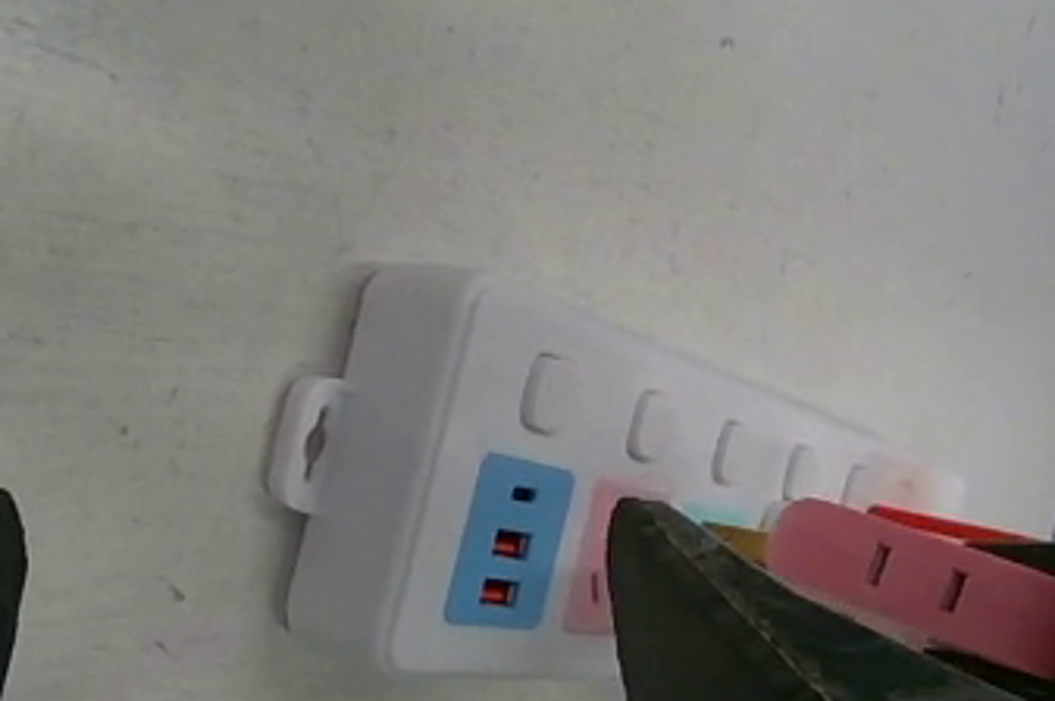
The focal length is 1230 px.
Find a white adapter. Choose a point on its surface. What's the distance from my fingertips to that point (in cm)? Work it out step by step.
Where the fingertips would meet: pixel (311, 525), depth ~ 14.9 cm
White adapter: pixel (458, 470), depth ~ 23.1 cm
Forward = object depth - fingertip depth = 23.1 - 14.9 = 8.2 cm
Right of the fingertips ~ 2.5 cm
Down from the fingertips ~ -0.1 cm
Distance = sqrt(forward**2 + right**2 + down**2) = sqrt(8.2**2 + 2.5**2 + (-0.1)**2) = 8.6 cm
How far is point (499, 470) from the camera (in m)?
0.24
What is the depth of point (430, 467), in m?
0.23
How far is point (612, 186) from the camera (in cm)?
30.7
